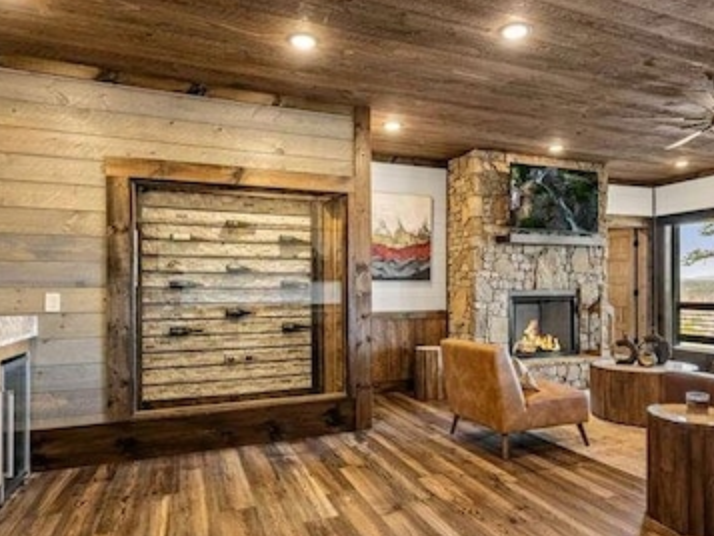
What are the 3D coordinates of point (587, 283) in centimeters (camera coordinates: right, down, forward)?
(294, 19, 673)

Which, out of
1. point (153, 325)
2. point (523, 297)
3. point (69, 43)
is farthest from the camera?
point (523, 297)

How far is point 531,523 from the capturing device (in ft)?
9.13

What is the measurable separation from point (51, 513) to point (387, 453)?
2.12 m

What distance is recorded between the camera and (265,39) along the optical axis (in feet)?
11.4

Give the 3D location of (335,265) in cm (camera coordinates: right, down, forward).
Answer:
(-17, -2, 475)

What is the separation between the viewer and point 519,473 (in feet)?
11.6

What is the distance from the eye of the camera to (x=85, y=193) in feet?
13.1

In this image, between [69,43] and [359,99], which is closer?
[69,43]

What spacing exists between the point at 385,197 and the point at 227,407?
3205 mm

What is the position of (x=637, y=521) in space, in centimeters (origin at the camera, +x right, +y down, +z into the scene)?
(148, 133, 275)

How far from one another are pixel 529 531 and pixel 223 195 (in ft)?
10.7

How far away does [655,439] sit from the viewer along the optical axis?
273 centimetres

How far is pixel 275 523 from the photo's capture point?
2907 mm

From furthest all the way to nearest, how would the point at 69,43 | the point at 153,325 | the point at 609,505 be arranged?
the point at 153,325, the point at 69,43, the point at 609,505

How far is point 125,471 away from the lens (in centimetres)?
383

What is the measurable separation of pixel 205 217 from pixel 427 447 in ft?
8.35

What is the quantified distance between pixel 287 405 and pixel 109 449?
1285 mm

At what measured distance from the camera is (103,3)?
3.09 m

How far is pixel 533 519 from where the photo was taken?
283 cm

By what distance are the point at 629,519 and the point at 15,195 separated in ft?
14.0

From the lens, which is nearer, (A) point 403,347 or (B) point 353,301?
(B) point 353,301

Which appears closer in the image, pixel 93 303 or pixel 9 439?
pixel 9 439
